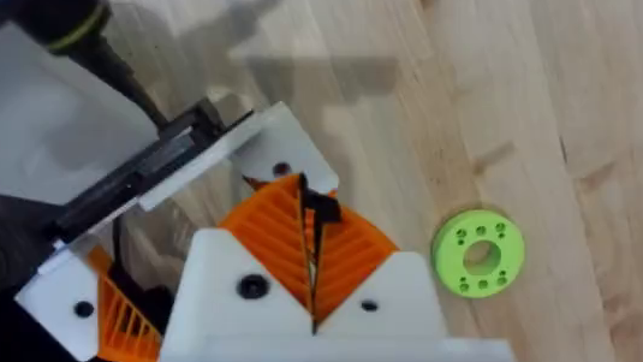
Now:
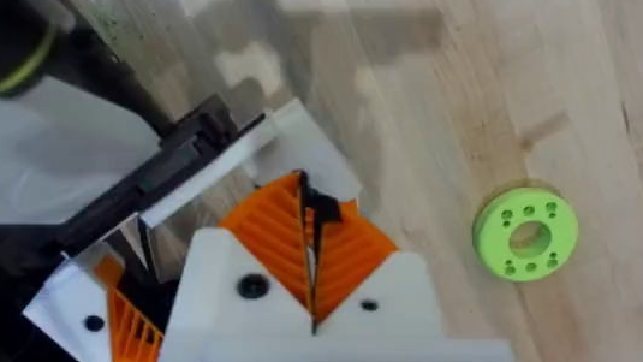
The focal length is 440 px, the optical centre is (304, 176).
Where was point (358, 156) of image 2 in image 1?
hidden
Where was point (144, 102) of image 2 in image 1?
[143, 99]
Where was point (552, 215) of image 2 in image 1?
[501, 236]
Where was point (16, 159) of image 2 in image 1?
[38, 131]
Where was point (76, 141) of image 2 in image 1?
[90, 121]
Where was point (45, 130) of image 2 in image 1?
[67, 107]
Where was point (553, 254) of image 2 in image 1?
[502, 272]
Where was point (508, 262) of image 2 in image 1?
[463, 279]
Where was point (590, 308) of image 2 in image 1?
[536, 326]
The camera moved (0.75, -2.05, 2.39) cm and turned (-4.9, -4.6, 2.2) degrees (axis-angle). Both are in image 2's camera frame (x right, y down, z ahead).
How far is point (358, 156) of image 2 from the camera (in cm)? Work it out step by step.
In image 1: hidden, so can't triangulate
Estimated depth ≈ 38.5 cm
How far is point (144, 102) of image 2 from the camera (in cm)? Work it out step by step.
In image 1: (143, 99)
Lens distortion: small
With the camera's turn undone = (143, 99) rotated by (4.9, 4.6, -2.2) degrees = (176, 68)
Shift in y = 68 - 102 = -34 px
Pixels from centre = 68 - 176 = -108 px
Depth = (focal length × move down - pixels from centre × move ahead) / shift = (440 × (-2.05) - (-108) × 2.39) / (-34) = (-902 - (-258.12)) / (-34) = -643.88 / (-34) = 18.9 cm
